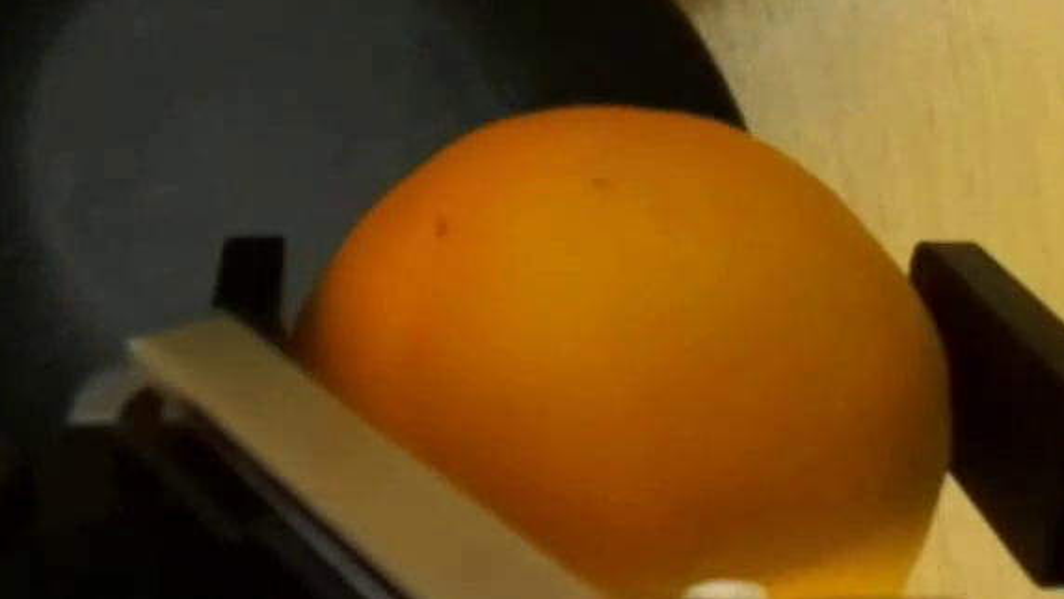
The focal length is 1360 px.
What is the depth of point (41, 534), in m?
0.108
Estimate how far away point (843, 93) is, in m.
0.254
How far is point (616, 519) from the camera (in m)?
0.117
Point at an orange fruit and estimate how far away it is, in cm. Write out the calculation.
Pixel: (618, 320)
Opposite edges: (417, 172), (921, 540)
Size in the image = sqrt((921 - 417)^2 + (540 - 172)^2) = 624 px
Real size: about 6.0 cm
Depth = focal length * real size / size in the image = 1360 * 6.0 / 624 = 13.1 cm
